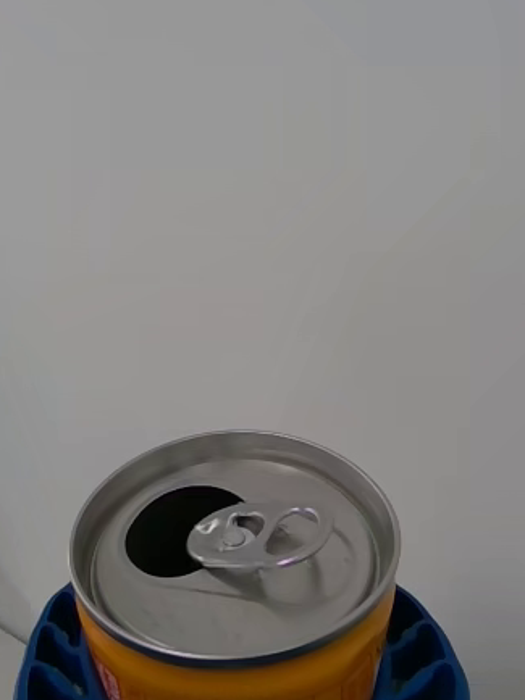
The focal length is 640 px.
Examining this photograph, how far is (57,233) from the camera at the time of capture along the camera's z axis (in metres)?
0.349

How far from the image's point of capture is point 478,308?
0.219m

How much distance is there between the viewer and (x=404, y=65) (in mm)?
205

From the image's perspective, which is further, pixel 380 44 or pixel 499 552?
pixel 499 552

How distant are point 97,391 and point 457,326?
9.24 inches

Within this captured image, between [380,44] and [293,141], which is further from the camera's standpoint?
[293,141]

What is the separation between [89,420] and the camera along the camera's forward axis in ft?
1.323

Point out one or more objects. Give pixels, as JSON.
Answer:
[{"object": "can", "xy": [239, 618]}]

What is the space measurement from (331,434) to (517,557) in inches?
3.44

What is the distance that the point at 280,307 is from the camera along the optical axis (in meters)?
0.270

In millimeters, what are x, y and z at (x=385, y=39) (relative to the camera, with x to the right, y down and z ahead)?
(39, -98, 206)

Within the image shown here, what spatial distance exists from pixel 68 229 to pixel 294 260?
0.148m

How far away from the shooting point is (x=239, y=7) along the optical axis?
0.762 feet

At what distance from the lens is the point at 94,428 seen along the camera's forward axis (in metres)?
0.405

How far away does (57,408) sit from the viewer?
42.6cm

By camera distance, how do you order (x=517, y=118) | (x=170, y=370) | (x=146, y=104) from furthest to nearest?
(x=170, y=370) → (x=146, y=104) → (x=517, y=118)

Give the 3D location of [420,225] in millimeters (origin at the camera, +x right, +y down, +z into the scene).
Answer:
(54, -43, 220)

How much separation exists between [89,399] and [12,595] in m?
0.362
